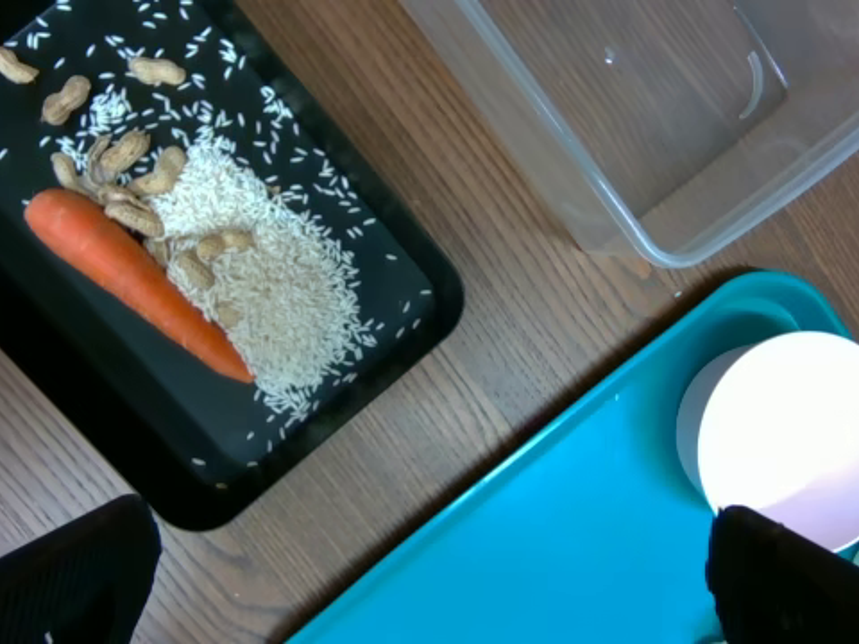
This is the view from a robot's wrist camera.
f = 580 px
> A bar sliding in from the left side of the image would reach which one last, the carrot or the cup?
the cup
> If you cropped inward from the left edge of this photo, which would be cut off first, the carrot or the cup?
the carrot
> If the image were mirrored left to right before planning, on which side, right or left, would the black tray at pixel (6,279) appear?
right
